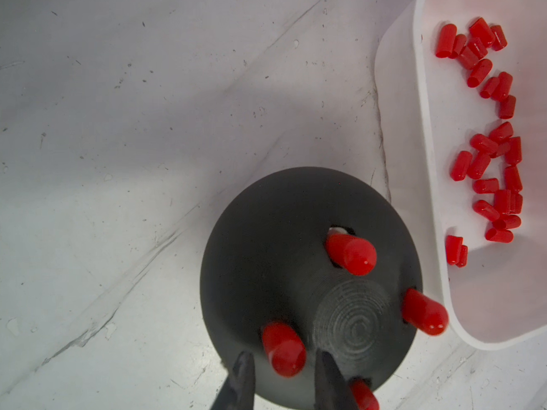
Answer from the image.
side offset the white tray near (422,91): right 8 centimeters
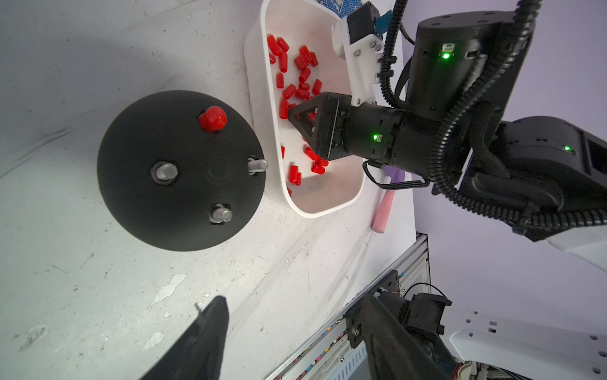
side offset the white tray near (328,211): right 4 centimeters
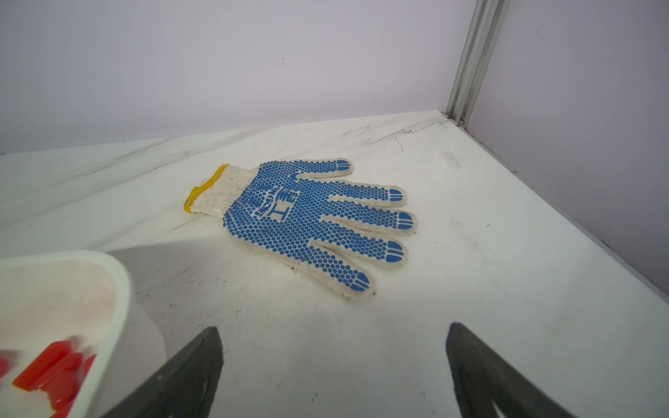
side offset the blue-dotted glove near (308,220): left 2 centimeters
